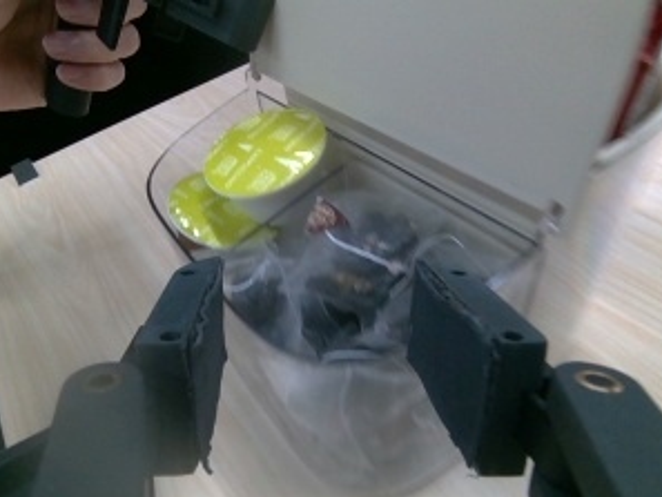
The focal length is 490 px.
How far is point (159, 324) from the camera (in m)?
0.078
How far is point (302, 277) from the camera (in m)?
0.177
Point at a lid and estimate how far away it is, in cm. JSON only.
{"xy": [264, 154], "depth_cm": 19.9}
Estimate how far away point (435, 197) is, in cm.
16.3
